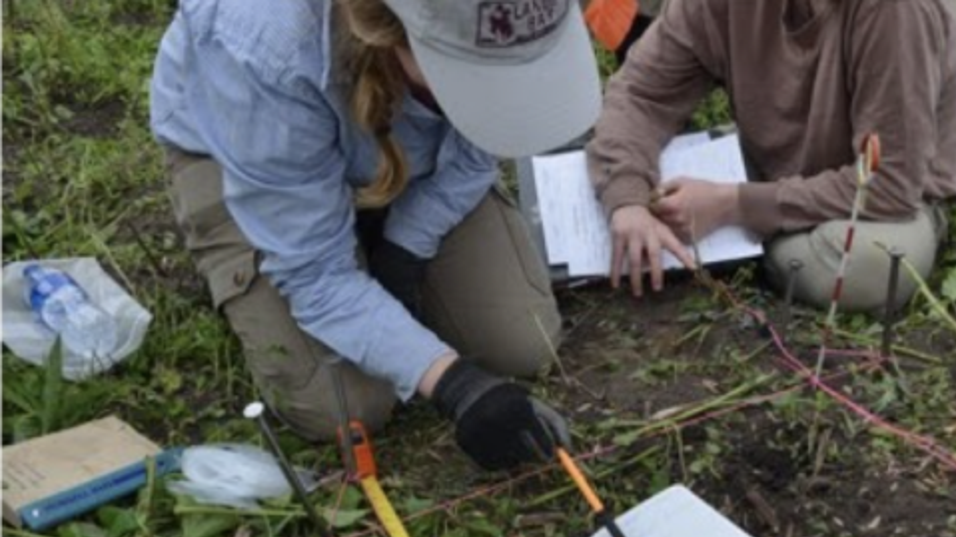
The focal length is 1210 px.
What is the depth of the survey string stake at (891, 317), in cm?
280.1
